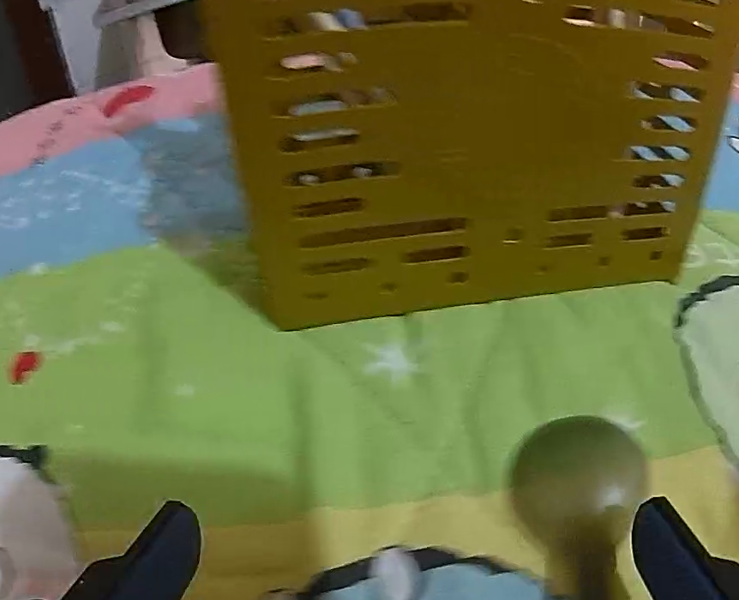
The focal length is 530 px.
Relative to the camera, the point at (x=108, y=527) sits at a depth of 13 centimeters.
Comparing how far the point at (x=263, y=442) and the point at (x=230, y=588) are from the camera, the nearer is the point at (x=230, y=588).
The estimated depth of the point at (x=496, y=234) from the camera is 16 centimeters.
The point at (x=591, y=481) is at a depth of 12 centimeters.
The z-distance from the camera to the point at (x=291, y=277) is 16 centimeters.
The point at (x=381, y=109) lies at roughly 13 centimeters from the camera.
